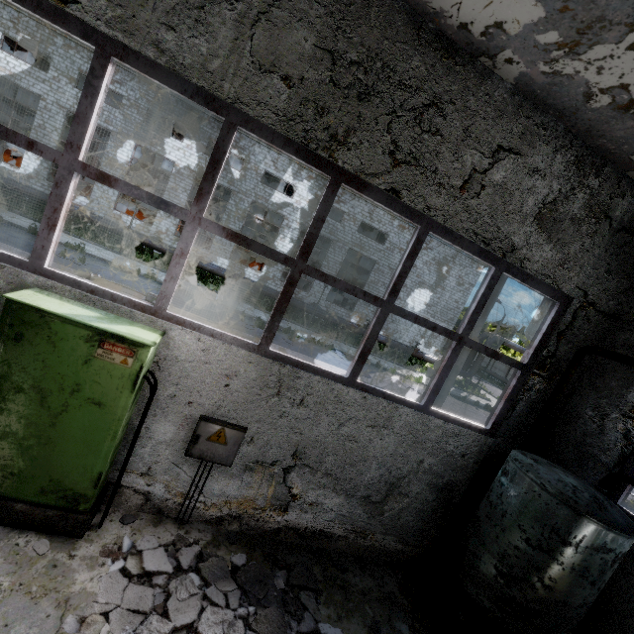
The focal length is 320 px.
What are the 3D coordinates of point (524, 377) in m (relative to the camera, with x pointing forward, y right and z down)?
(5.01, 3.28, 0.96)

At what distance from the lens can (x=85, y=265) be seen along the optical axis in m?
13.8

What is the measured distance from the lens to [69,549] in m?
3.49

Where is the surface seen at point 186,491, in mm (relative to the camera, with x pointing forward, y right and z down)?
(4293, -1764, 2368)

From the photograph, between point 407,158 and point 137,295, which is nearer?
point 407,158

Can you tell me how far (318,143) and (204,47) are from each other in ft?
4.70

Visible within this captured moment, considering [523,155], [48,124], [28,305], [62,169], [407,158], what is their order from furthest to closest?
1. [48,124]
2. [523,155]
3. [407,158]
4. [62,169]
5. [28,305]

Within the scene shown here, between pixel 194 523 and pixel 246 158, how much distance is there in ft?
84.3

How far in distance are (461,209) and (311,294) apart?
2424 centimetres

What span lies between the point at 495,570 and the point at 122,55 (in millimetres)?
7154

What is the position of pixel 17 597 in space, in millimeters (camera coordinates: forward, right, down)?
(2945, -2784, 2609)

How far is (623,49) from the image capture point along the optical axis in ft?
9.65

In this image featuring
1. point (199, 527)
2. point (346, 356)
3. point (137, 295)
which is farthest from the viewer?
point (346, 356)

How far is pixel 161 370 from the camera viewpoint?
12.7 ft

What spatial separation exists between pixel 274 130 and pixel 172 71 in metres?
1.12

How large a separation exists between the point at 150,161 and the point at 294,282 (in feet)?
144

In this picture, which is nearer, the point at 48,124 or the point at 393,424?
the point at 393,424

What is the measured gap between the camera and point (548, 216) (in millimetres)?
4391

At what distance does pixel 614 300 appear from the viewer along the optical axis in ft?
16.3

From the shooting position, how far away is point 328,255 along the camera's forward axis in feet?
90.9

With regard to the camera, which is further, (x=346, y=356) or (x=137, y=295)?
(x=346, y=356)

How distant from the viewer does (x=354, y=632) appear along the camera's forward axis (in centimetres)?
396

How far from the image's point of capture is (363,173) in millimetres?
3781
